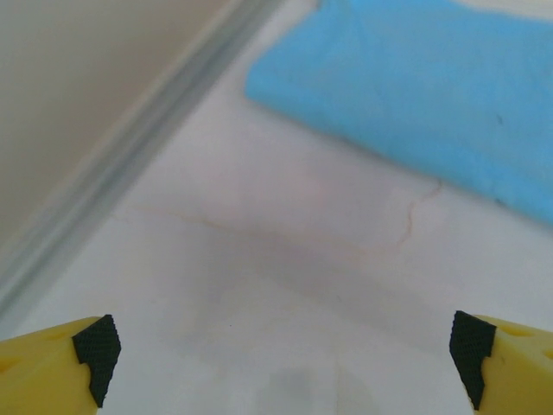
Prompt: How far back from the lens is pixel (61, 227)? A rough figure will do.
Response: 22 centimeters

Prompt: Pixel (264, 25) is how far from the camera? A rough figure will do.
Response: 32 centimeters

Prompt: How far is the sky-blue t-shirt at (415, 96) from where the picture was taken? A rough figure will do.
Response: 25 centimeters

